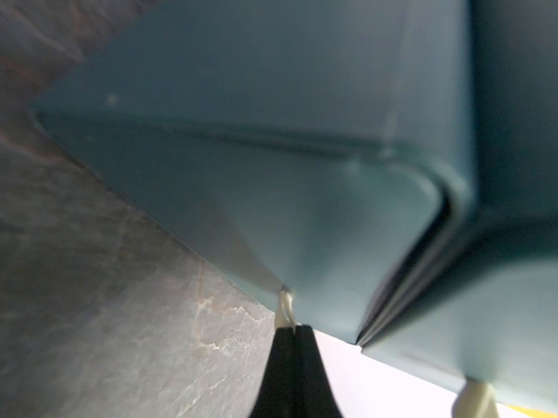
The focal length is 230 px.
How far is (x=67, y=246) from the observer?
61mm

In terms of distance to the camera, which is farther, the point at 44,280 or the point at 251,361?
the point at 251,361

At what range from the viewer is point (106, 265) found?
71 millimetres

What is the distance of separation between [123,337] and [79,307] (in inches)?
0.83

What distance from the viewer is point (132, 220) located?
0.07 meters

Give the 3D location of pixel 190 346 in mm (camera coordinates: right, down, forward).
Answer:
(-43, 63, 117)

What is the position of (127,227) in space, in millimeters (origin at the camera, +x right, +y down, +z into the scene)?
(-47, 5, 74)

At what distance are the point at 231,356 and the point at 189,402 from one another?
39 millimetres

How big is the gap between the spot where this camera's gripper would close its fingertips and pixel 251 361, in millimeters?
130

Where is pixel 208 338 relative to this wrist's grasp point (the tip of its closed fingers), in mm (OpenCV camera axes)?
(-42, 17, 34)

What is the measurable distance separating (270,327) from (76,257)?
0.20 metres

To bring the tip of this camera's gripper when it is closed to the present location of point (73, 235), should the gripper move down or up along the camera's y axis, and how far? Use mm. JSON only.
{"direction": "up", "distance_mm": 43}

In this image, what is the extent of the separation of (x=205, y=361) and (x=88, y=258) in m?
0.09

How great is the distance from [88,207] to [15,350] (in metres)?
0.03

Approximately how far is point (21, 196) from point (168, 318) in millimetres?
65

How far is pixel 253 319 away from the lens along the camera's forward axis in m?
0.18

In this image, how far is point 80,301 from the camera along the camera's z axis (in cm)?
6.6

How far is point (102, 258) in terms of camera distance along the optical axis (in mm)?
69

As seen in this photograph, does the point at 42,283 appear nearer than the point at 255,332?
Yes

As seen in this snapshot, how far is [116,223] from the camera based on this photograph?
7.1cm

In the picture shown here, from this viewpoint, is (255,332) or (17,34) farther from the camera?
(255,332)

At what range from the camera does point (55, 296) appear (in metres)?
0.06

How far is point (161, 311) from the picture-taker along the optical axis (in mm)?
94

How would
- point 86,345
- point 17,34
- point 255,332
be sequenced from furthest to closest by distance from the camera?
point 255,332 > point 86,345 > point 17,34

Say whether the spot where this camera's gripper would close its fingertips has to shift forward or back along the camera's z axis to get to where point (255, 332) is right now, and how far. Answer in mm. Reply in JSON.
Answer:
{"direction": "forward", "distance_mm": 101}

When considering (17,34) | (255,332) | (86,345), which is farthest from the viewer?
(255,332)

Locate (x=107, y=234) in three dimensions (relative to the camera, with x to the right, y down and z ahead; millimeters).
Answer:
(-49, 7, 70)
